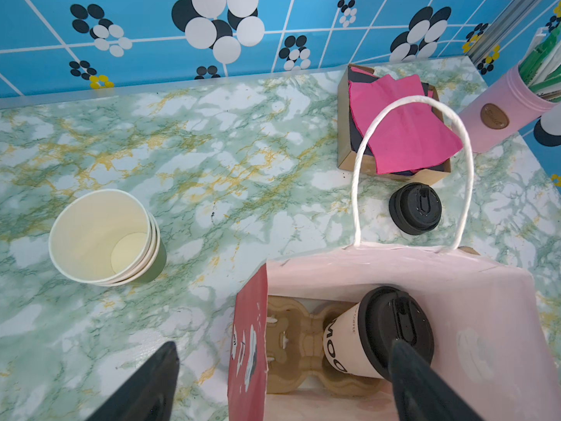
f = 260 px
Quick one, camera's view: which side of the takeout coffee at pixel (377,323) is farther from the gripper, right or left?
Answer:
Right
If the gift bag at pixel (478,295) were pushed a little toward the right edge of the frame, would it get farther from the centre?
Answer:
Yes
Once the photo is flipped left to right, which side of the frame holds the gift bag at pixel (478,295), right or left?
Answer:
Left
